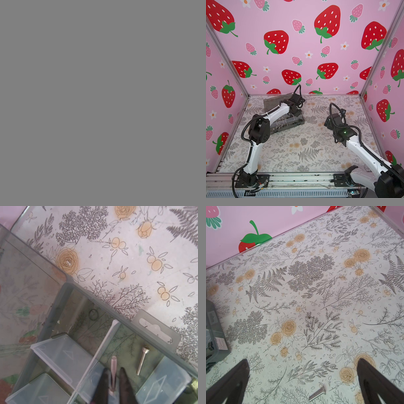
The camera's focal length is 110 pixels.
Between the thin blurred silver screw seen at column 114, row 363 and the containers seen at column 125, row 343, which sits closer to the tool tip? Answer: thin blurred silver screw
